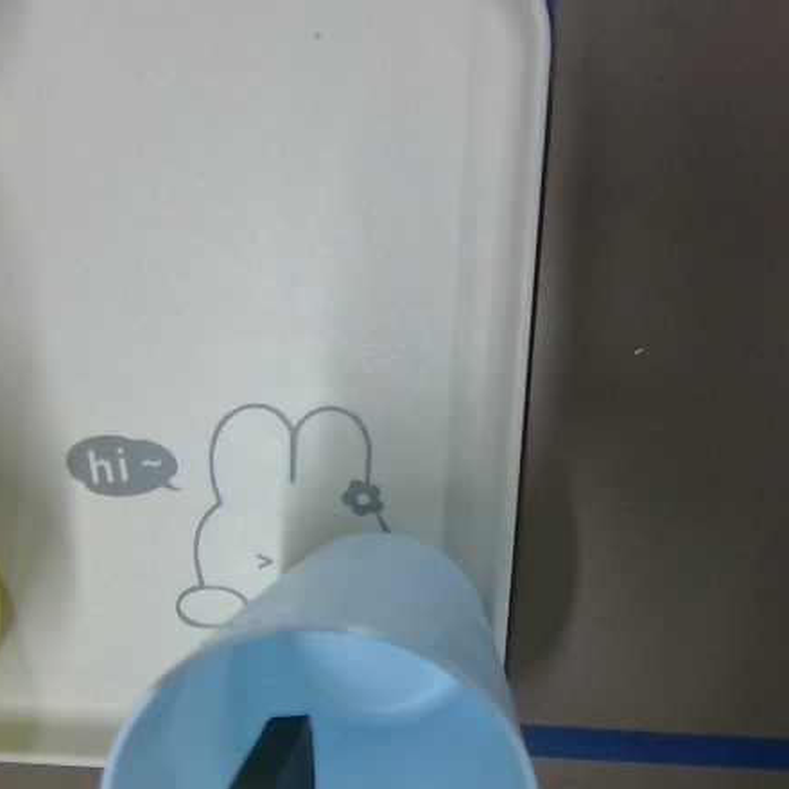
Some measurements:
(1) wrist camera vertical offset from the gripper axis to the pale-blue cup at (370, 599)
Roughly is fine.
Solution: up: 1 inch
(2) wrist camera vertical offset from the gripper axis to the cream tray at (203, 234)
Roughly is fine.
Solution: up: 4 inches
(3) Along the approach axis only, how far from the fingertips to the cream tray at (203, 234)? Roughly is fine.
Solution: 2 inches
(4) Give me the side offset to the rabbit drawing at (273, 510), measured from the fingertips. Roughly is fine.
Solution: left: 3 inches
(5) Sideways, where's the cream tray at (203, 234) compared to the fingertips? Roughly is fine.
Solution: left: 4 inches
